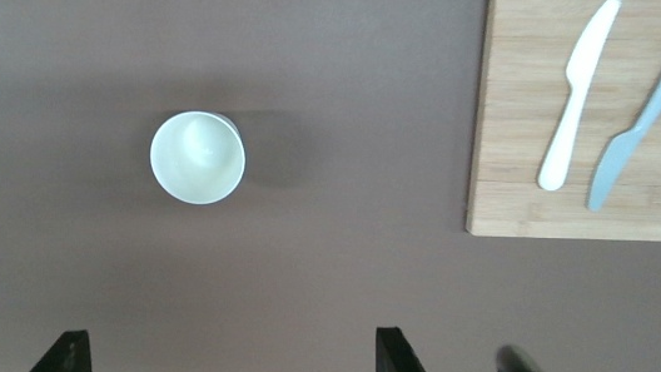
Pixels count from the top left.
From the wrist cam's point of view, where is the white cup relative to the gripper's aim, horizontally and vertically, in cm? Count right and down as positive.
-5.2, -3.6
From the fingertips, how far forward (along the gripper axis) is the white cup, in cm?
30.7
